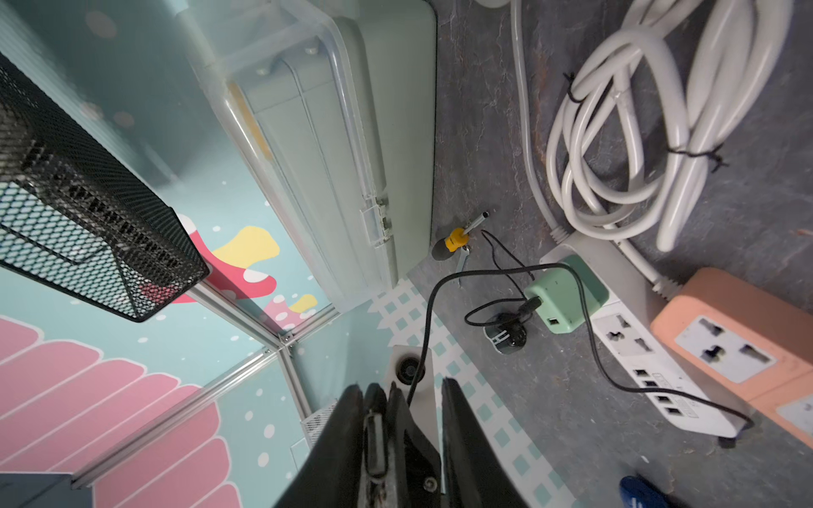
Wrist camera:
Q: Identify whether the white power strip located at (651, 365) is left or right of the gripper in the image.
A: right
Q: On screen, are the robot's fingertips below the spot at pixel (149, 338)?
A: yes
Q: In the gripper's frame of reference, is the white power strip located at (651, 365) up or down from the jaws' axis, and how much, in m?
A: down 0.087
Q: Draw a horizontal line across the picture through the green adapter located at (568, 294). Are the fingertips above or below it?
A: below
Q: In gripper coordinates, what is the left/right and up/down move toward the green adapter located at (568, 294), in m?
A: right 0.125 / down 0.038
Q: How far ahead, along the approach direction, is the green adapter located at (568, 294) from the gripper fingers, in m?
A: 0.114
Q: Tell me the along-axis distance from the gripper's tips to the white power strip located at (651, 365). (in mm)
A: 97
